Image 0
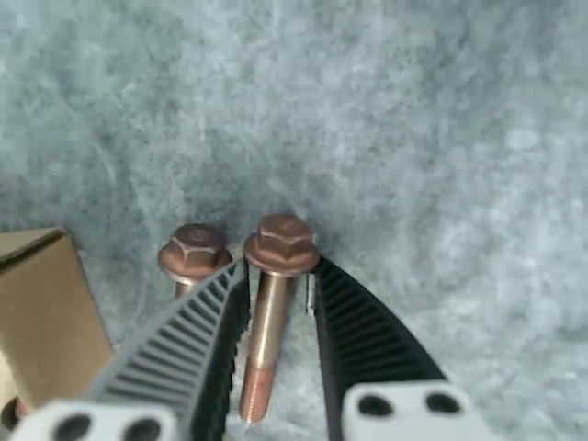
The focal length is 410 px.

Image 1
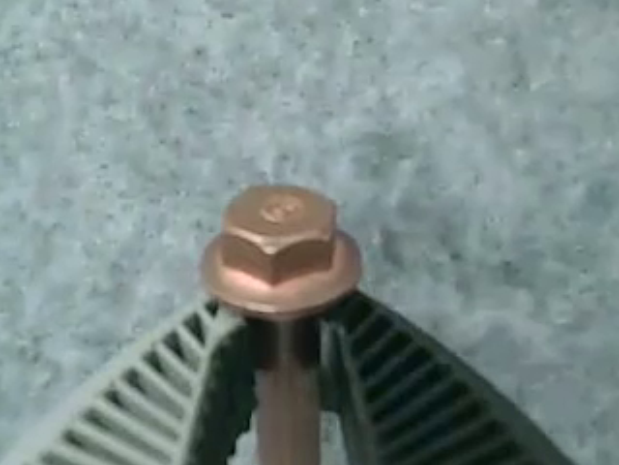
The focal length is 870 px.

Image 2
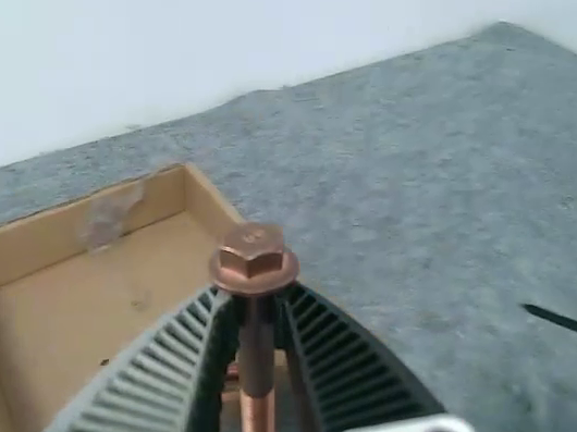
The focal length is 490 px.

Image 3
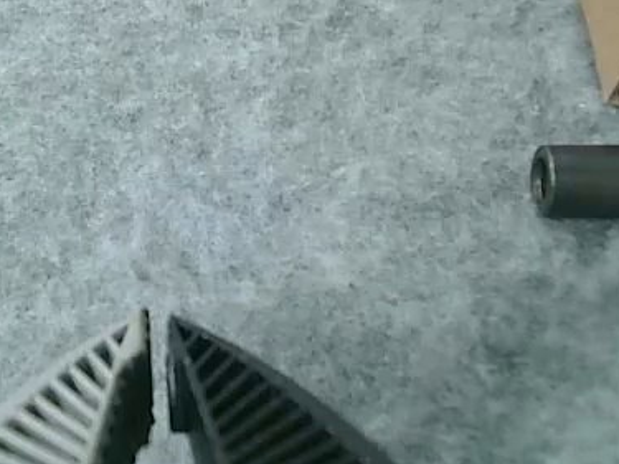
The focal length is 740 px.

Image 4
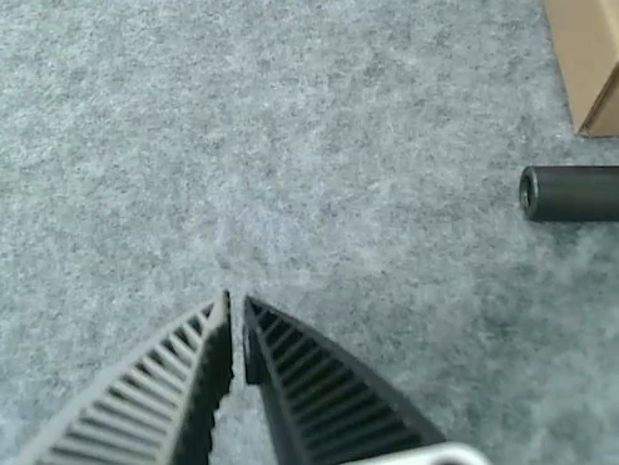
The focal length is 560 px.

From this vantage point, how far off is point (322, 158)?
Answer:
21.8 centimeters or so.
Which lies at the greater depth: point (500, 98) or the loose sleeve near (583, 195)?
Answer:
Point (500, 98) is the more distant one.
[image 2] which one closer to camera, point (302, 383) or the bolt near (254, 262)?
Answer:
Pretty sure it's point (302, 383).
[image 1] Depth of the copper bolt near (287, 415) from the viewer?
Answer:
About 13.0 centimeters.
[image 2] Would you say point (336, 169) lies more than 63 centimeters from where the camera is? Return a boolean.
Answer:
False
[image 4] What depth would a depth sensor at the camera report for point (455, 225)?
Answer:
Close to 20.3 centimeters.
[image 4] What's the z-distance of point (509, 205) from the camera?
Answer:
Depth: 20.4 centimeters.
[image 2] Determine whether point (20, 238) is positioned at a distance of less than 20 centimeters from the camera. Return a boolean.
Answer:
False
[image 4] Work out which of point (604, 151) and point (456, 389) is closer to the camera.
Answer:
Point (456, 389), by the look of it.
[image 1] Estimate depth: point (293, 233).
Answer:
11.7 centimeters.
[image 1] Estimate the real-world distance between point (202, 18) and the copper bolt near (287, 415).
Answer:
Approximately 8.2 centimeters.
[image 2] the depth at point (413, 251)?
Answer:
It's 36.3 centimeters away.
